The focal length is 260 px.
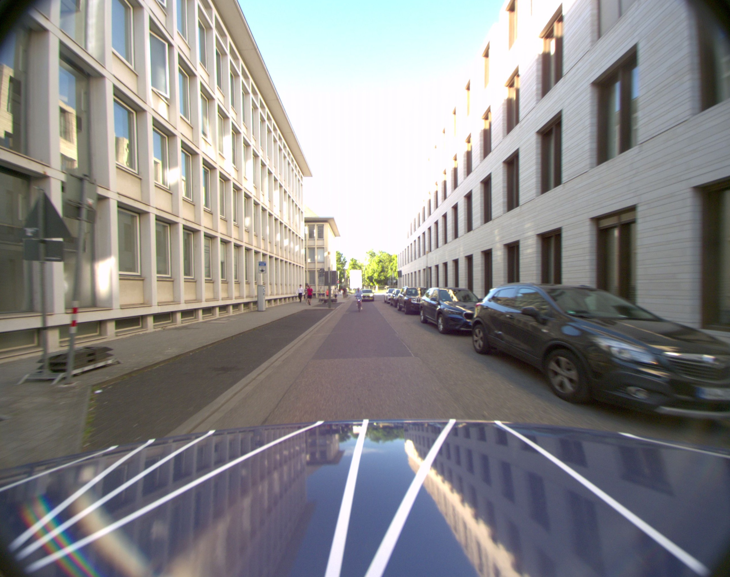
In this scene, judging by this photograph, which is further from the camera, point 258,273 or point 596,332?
point 258,273

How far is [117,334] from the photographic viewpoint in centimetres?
738

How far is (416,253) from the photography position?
32616mm

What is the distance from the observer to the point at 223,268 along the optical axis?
13219mm

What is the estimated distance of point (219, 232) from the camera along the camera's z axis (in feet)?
40.6

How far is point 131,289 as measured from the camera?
783cm

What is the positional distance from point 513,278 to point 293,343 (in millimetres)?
10700

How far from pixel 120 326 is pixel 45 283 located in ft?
7.49

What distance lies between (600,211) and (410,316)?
378 inches

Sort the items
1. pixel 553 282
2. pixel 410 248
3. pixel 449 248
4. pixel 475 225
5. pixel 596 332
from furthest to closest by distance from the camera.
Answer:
pixel 410 248
pixel 449 248
pixel 475 225
pixel 553 282
pixel 596 332

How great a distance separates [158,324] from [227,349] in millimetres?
3640

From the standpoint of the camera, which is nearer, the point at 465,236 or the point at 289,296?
the point at 465,236

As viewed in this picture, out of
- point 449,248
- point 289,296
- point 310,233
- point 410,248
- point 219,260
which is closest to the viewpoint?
point 219,260

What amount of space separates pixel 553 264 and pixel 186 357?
41.6ft

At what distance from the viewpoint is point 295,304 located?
2424 centimetres

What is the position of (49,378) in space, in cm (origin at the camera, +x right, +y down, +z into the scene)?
(-502, 139, 407)

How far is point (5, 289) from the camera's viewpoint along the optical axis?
678 cm

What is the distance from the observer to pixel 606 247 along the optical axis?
25.3 feet

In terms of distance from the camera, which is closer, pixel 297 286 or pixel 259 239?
pixel 259 239

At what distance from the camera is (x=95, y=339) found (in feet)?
22.5

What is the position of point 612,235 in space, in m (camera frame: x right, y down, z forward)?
(7.33, -1.66, 7.63)

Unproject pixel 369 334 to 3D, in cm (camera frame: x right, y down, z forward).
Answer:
(12, 158, 952)

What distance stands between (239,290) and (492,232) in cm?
1435
